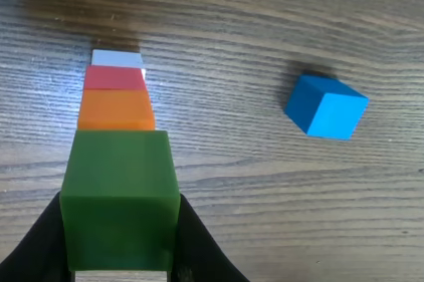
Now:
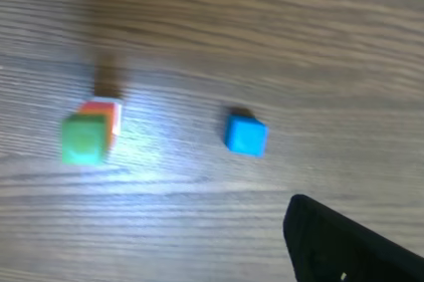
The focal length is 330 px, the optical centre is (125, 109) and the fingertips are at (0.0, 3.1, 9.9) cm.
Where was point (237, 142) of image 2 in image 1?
[322, 121]
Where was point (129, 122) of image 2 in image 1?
[149, 88]
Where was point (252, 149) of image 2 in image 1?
[343, 127]
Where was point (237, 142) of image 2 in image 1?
[322, 120]
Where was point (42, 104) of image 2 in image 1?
[6, 63]
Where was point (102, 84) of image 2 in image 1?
[106, 29]
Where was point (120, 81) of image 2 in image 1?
[136, 24]
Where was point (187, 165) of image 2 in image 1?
[227, 143]
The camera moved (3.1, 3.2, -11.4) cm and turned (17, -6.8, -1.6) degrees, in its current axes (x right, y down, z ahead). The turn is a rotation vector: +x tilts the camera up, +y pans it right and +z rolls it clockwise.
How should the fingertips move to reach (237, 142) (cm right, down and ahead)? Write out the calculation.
Same point in image 1: (322, 121)
Lens distortion: small
Corrected for the turn = (322, 121) rotated by (-17, 6.8, 1.6) degrees = (393, 236)
Parallax in x = 393 - 237 = 156 px
Pixels from centre = 393 - 125 = 268 px
Depth = (focal length * move right - pixels from centre * move ahead) / parallax = (330 * 3.1 - 268 * (-11.4)) / 156 = (1023 - (-3055.2)) / 156 = 4078.2 / 156 = 26.1 cm
Right of the camera = (x - centre x) * depth / focal length = (237 - 125) * 26.1 / 330 = 8.9 cm
Down from the camera = (y - centre y) * depth / focal length = (142 - 109) * 26.1 / 330 = 2.6 cm
From the fingertips = (right, down, depth) - fingertips = (8.9, 2.6, 26.1) - (0.0, 3.1, 9.9) = (8.9, -0.5, 16.2) cm
Would closing now pinch that exact spot? no
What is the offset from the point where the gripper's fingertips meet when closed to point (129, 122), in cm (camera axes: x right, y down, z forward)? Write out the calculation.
Same point in image 1: (149, 88)
Lens distortion: small
Corrected for the turn = (149, 88) rotated by (-17, 6.8, 1.6) degrees = (190, 189)
Parallax in y = 189 - 122 = 67 px
Pixels from centre = 189 - 109 = 80 px
Depth = (focal length * move down - pixels from centre * move ahead) / parallax = (330 * 3.2 - 80 * (-11.4)) / 67 = (1056 - (-912)) / 67 = 1968 / 67 = 29.4 cm
Right of the camera = (x - centre x) * depth / focal length = (129 - 125) * 29.4 / 330 = 0.4 cm
Down from the camera = (y - centre y) * depth / focal length = (122 - 109) * 29.4 / 330 = 1.2 cm
From the fingertips = (right, down, depth) - fingertips = (0.4, 1.2, 29.4) - (0.0, 3.1, 9.9) = (0.4, -1.9, 19.5) cm
Would closing now pinch that exact spot? no
